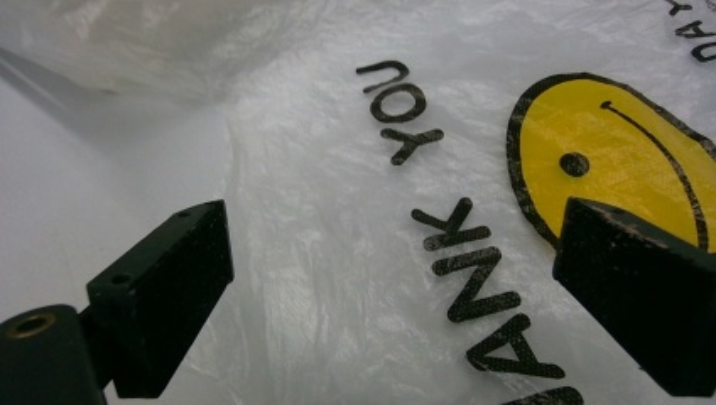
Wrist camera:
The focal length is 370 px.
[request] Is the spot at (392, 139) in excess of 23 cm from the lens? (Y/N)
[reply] N.
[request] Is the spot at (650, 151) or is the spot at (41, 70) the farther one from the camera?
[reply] The spot at (41, 70).
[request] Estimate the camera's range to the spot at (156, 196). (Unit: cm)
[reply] Roughly 17.8 cm.
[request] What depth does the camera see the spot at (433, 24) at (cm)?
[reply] Roughly 21.1 cm.
